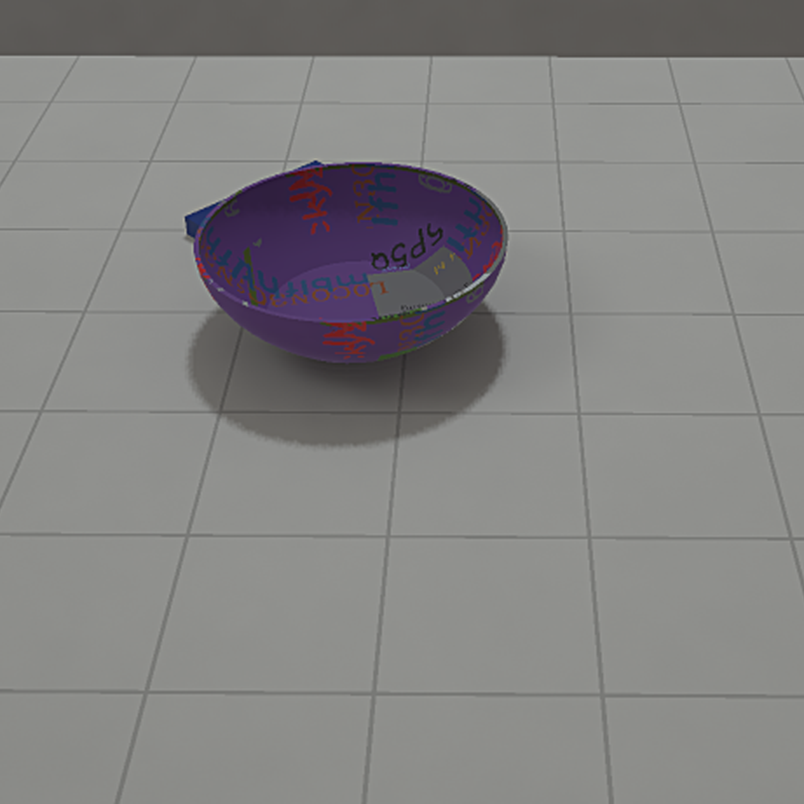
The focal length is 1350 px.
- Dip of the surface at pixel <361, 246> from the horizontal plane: 41°
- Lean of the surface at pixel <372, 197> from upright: 29°
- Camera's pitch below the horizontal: 37°
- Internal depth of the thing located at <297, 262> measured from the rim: 3.0 cm
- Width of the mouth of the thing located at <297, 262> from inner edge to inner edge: 10.4 cm
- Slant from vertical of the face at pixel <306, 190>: 20°
